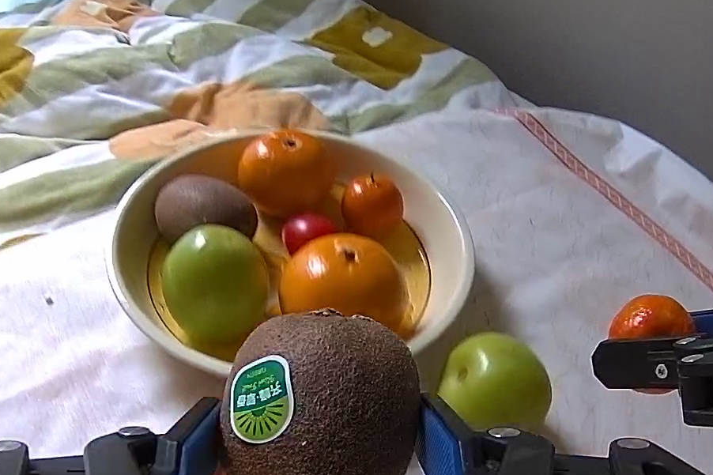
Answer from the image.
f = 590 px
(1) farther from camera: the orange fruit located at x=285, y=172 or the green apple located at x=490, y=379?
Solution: The orange fruit
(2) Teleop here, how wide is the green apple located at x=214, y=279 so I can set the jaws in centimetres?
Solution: Roughly 5.0 centimeters
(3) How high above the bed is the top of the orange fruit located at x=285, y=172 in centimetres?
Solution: Roughly 5.1 centimeters
